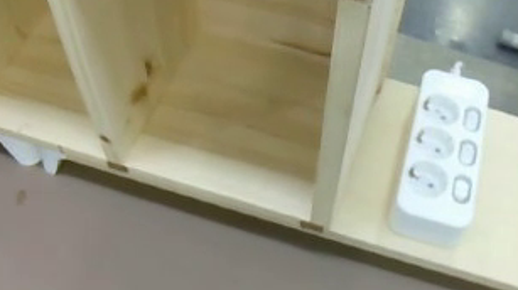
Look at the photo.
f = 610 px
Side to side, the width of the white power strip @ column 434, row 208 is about 6.7 centimetres.
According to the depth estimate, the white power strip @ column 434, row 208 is 51.9 centimetres from the camera.
